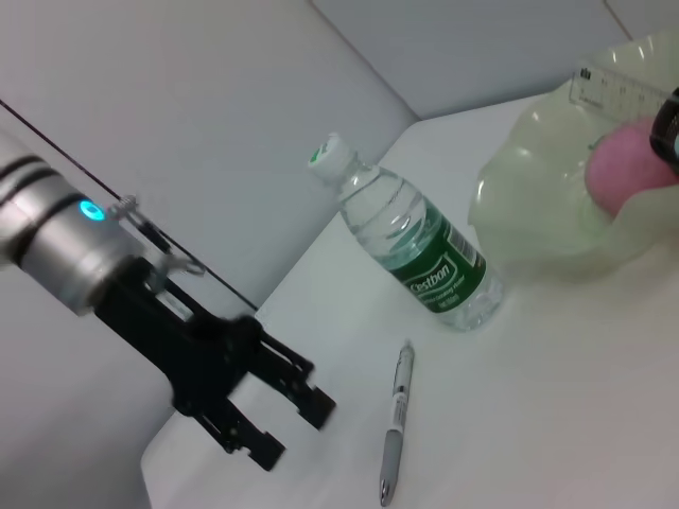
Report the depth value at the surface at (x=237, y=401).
730 millimetres
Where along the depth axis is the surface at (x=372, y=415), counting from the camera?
515 millimetres
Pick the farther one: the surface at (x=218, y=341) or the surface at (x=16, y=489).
The surface at (x=16, y=489)
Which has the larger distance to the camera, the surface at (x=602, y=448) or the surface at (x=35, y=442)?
The surface at (x=35, y=442)
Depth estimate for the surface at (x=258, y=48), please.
867 millimetres
